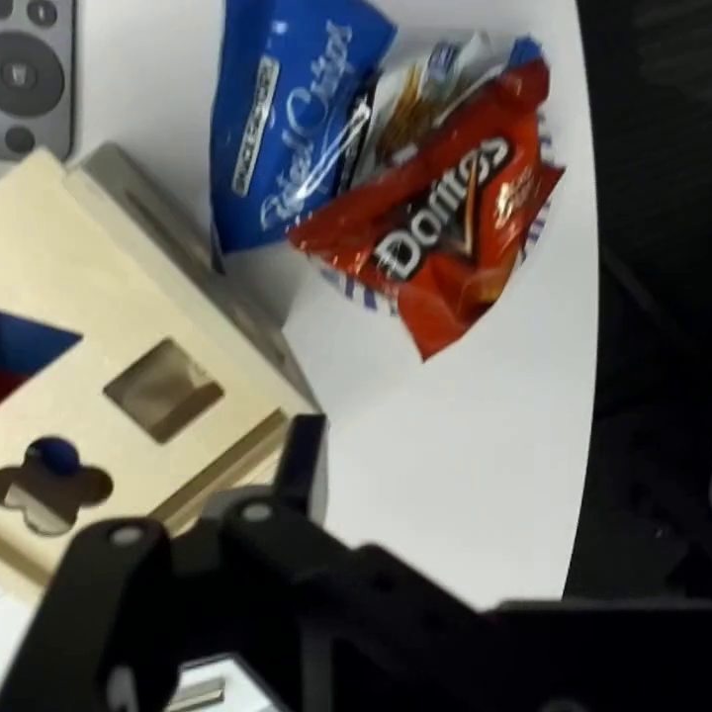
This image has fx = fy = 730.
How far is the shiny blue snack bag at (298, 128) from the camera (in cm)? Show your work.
True size ≈ 6.1 cm
Edge pixels: (210, 117), (349, 135)
Apparent size = √((349 - 210)² + (135 - 117)²) = 140 px
Distance = focal length × true size / apparent size = 730 × 6.1 / 140 = 31.8 cm
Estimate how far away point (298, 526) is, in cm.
11.2
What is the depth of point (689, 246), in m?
1.397
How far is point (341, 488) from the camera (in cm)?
48.0
